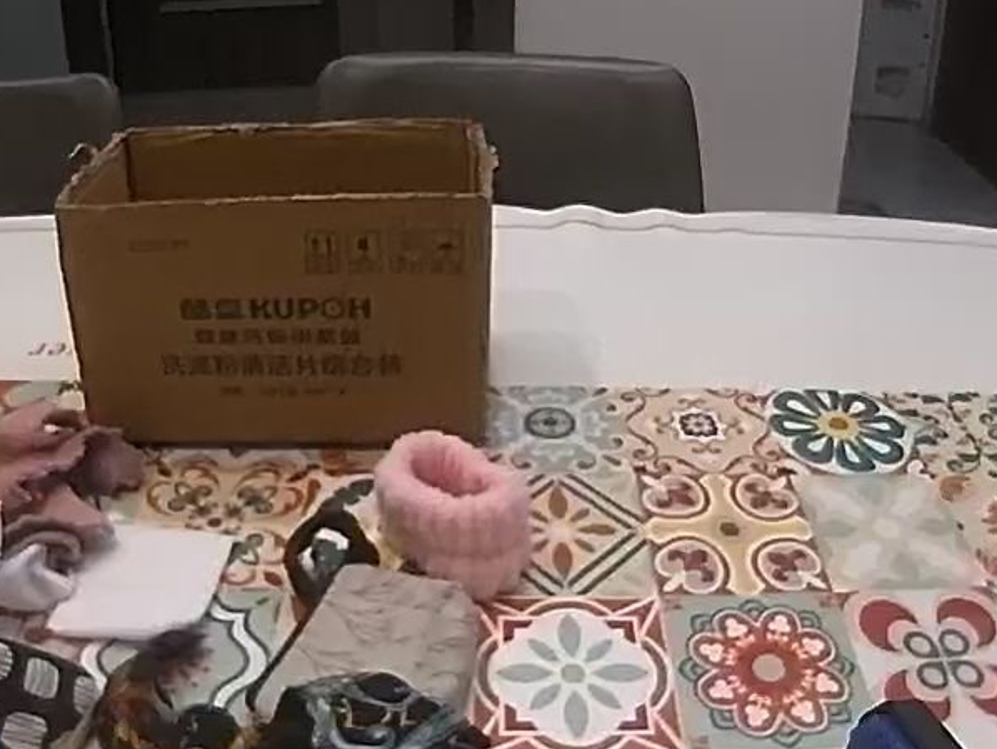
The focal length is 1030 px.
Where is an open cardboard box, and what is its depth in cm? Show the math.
Position in the image: (274, 282)
Edges: (65, 294), (490, 278)
Size in pixels = √((490 − 65)² + (294 − 278)²) = 425 px
True size ≈ 23.0 cm
Depth = focal length × true size / size in pixels = 1030 × 23.0 / 425 = 55.7 cm
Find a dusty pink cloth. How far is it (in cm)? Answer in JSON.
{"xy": [49, 462], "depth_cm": 53.0}
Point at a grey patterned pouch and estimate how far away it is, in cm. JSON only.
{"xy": [382, 629], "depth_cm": 45.2}
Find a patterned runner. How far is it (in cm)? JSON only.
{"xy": [824, 576], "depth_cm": 49.1}
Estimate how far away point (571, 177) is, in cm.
93.9
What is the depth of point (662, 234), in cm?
85.2
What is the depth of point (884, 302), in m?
0.74
